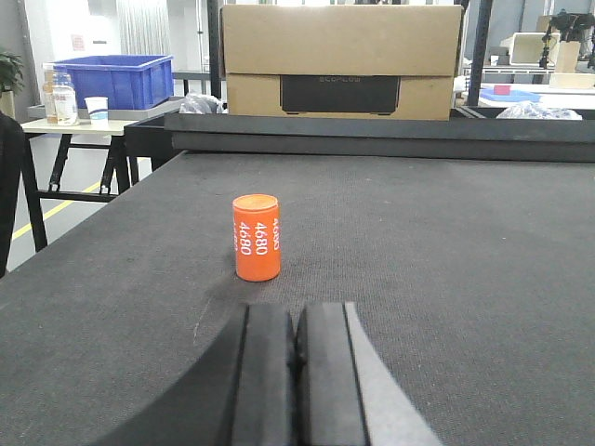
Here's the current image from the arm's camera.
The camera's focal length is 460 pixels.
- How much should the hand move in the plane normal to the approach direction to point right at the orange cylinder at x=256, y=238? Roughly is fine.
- Move the gripper 3 cm left and 13 cm down.
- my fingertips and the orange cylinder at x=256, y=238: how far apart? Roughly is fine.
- About 33 cm from the orange cylinder at x=256, y=238.
